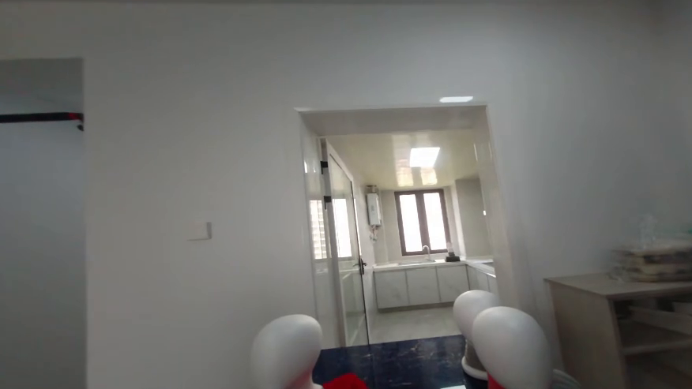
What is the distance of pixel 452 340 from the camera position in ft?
2.646

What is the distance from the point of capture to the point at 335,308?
48.51 inches

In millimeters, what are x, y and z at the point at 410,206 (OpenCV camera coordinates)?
(1175, 280, 4522)

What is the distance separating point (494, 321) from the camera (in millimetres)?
440

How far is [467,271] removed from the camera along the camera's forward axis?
3358mm

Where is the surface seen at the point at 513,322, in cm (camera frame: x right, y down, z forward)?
(34.9, 36.3, 41.4)

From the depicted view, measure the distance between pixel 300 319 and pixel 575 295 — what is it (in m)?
0.947

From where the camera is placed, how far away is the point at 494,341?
403mm

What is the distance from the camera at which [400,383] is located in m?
0.595

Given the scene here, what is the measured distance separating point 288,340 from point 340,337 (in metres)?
0.777

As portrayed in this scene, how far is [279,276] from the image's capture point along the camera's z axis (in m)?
1.045

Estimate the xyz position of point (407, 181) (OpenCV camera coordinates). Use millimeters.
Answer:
(990, -305, 4047)

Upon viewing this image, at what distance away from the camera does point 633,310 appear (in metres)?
0.639

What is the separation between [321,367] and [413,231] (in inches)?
160.00

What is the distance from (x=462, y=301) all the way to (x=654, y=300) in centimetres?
93.2

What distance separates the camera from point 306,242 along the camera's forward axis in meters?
1.074
